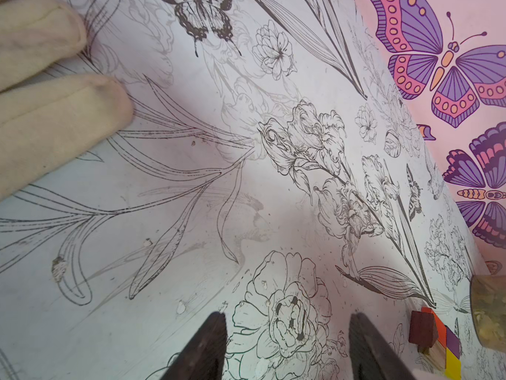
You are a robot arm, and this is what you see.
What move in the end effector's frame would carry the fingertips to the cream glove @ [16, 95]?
Left by 131 mm, up by 71 mm, forward by 62 mm
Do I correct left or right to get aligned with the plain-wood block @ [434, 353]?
Right
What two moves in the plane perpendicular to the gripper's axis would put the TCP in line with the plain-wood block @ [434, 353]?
Right by 206 mm, down by 272 mm
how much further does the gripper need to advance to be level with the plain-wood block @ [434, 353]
153 mm
